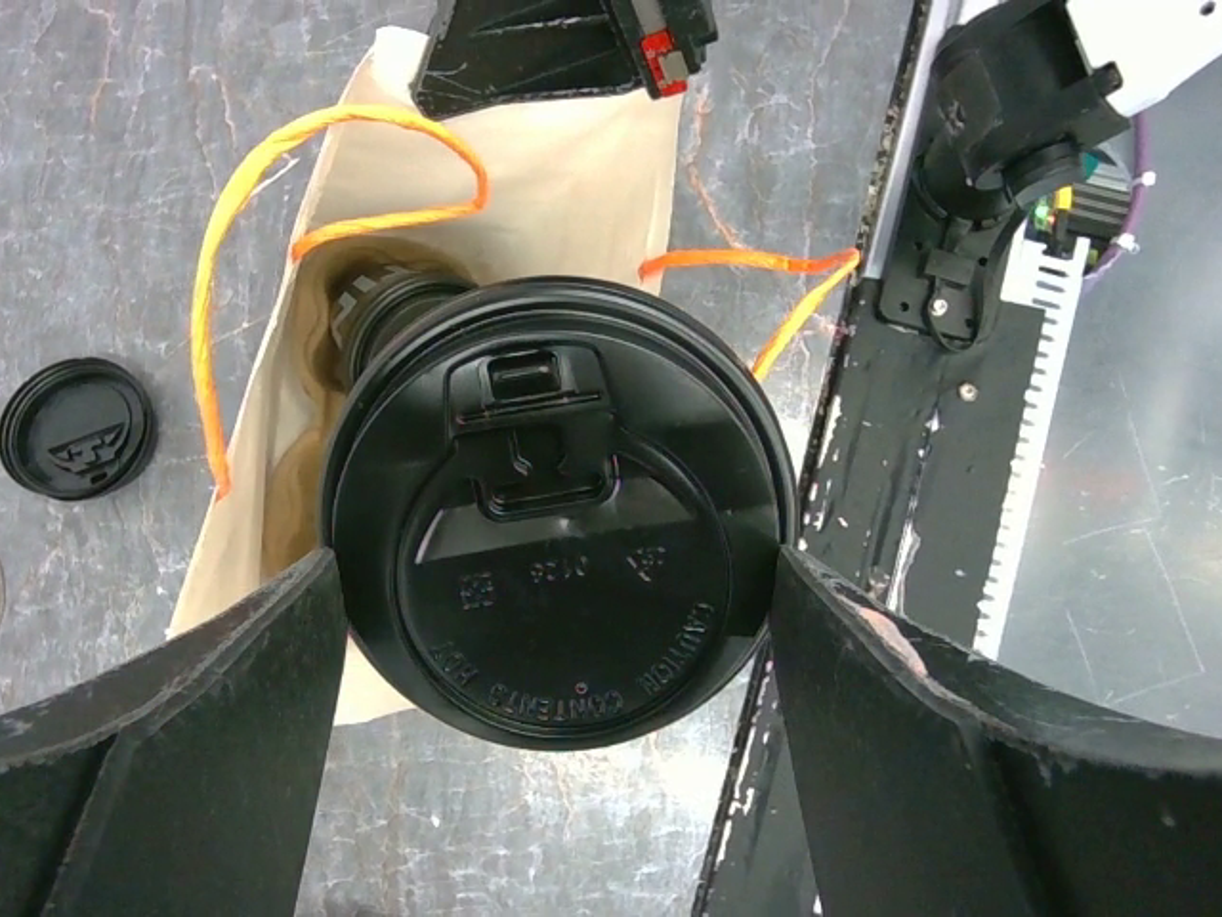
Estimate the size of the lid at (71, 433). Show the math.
Physical size ≈ 9.3 cm
Edges: (4, 467), (146, 396)
Size in pixels = √((146 − 4)² + (467 − 396)²) = 159 px
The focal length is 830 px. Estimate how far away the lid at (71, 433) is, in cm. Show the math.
Distance = focal length × physical size / size in pixels = 830 × 9.3 / 159 = 48.5 cm
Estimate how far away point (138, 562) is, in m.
0.527
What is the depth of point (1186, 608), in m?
0.481
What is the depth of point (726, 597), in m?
0.145
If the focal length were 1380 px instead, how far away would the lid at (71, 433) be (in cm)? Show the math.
Distance = focal length × physical size / size in pixels = 1380 × 9.3 / 159 = 80.7 cm
